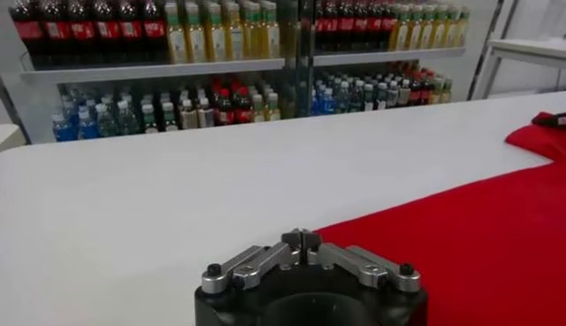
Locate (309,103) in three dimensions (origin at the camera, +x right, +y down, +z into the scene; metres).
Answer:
(0.110, -0.265, 1.206)

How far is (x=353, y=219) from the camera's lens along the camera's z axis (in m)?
0.25

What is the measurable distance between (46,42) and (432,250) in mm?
1204

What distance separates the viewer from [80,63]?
971 millimetres

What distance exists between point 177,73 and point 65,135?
1.511 ft

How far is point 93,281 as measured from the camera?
19.1 cm

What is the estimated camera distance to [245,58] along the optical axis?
45.22 inches

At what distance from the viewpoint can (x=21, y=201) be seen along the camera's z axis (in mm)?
258

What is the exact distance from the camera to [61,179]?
0.29m

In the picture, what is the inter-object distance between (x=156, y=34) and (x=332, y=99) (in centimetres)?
76.1

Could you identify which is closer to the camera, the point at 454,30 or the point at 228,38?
the point at 228,38

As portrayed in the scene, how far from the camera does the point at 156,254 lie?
0.21m

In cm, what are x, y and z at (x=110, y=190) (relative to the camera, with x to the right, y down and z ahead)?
(-16.5, 2.1, 27.5)

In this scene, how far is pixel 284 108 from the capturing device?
1310 mm

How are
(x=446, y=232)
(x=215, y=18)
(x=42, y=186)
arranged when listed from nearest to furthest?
(x=446, y=232), (x=42, y=186), (x=215, y=18)

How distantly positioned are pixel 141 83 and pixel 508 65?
8.703 ft

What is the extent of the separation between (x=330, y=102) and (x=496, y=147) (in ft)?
3.31

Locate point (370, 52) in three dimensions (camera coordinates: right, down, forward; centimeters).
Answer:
(38.5, -50.7, 128.7)

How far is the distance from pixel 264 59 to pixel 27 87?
84.4cm

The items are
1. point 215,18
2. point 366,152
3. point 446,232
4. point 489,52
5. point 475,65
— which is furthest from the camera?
point 475,65

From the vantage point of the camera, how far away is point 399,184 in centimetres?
29.6

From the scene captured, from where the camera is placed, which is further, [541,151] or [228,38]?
[228,38]

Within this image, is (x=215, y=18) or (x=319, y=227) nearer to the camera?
(x=319, y=227)
